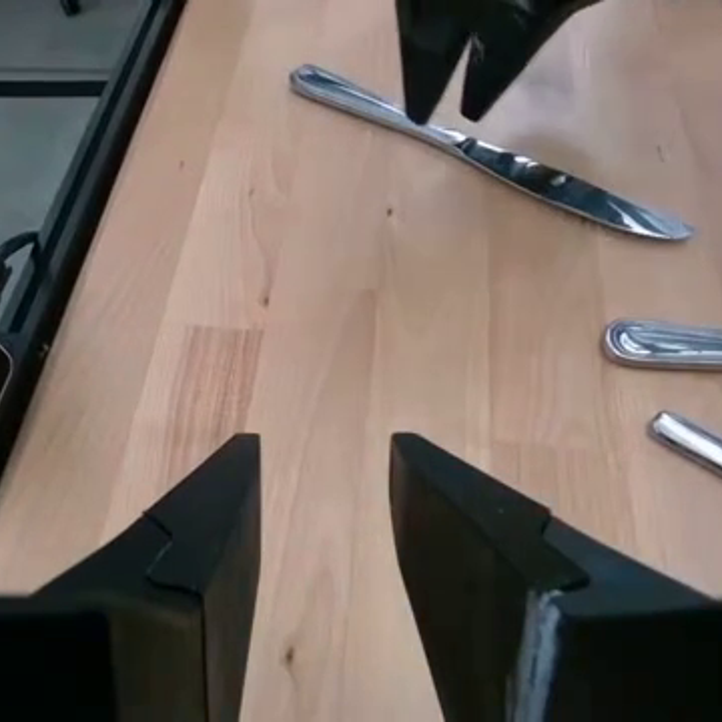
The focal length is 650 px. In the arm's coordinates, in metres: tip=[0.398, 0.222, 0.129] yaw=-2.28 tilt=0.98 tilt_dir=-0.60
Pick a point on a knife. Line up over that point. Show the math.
Knife: at (542, 181)
Where the gripper would land: (362, 636)
Error right in the image ≈ 0.101 m
Error up in the image ≈ 0.194 m
Image right, in the arm's axes = (cos(yaw), sin(yaw)) = (cos(-2.28), sin(-2.28)) = (-0.651, -0.759)
Image up, in the arm's axes = (-sin(yaw), cos(yaw)) = (0.759, -0.651)
Move = error right × image right + error up × image up = 0.101 × (-0.651, -0.759) + 0.194 × (0.759, -0.651) = (0.081, -0.203) m
Target = tip + move = (0.398, 0.222) + (0.081, -0.203) = (0.479, 0.019) m
Distance to move = √(0.081² + (-0.203)²) = 0.219 m
Lined up before moving (within 0.02 m)? 0.219 ≥ 0.02, so no
